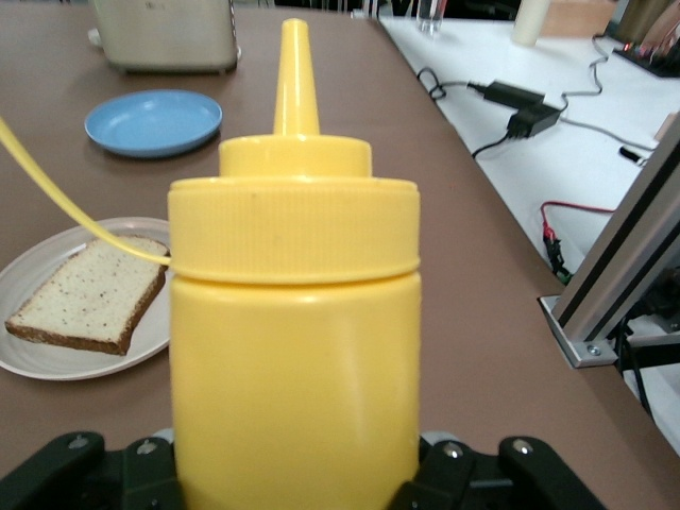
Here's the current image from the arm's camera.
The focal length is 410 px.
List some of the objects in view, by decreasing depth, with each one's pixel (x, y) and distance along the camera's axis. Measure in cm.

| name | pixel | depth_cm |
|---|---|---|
| black power adapter | [497, 91] | 81.7 |
| black power adapter | [529, 121] | 71.5 |
| blue plate | [148, 123] | 65.5 |
| white plate | [18, 281] | 38.9 |
| bread slice | [96, 300] | 37.8 |

